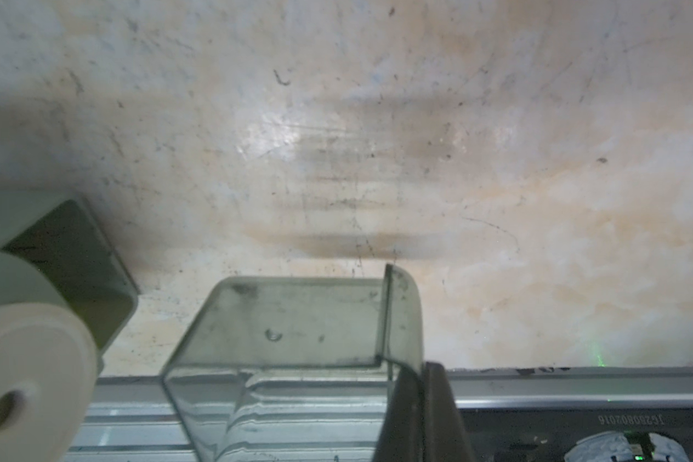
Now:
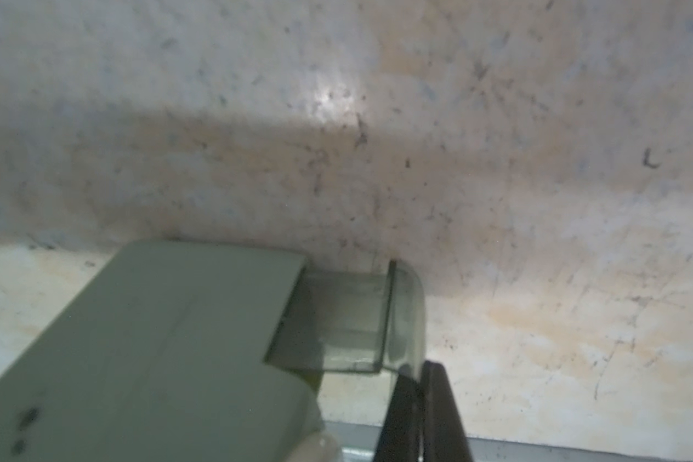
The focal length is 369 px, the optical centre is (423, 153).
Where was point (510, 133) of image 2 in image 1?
[177, 71]
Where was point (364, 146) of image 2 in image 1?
[84, 94]
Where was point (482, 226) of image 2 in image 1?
[199, 151]
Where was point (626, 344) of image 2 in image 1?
[365, 247]
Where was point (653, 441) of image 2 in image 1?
[449, 350]
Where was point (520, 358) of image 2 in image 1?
[294, 275]
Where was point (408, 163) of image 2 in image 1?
[120, 104]
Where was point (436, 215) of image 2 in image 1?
[161, 145]
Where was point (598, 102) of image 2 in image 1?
[222, 39]
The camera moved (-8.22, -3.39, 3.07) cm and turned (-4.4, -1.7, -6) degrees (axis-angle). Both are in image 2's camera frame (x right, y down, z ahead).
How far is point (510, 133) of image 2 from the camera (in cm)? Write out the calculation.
Same point in image 1: (177, 71)
Lens distortion: small
With the camera's turn undone = (177, 71) rotated by (4.4, 1.7, 6) degrees = (198, 18)
Shift in x = 198 - 510 = -312 px
Pixels from centre = 198 - 423 = -225 px
Depth = (focal length * move right - pixels from centre * move ahead) / shift = (369 * (-8.22) - (-225) * 3.07) / (-312) = (-3033.18 - (-690.75)) / (-312) = -2342.43 / (-312) = 7.5 cm
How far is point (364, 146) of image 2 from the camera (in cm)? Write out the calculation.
Same point in image 1: (84, 94)
Lens distortion: small
With the camera's turn undone = (84, 94) rotated by (4.4, 1.7, 6) degrees = (107, 32)
Shift in x = 107 - 364 = -257 px
Pixels from centre = 107 - 423 = -316 px
Depth = (focal length * move right - pixels from centre * move ahead) / shift = (369 * (-8.22) - (-316) * 3.07) / (-257) = (-3033.18 - (-970.12)) / (-257) = -2063.06 / (-257) = 8.0 cm
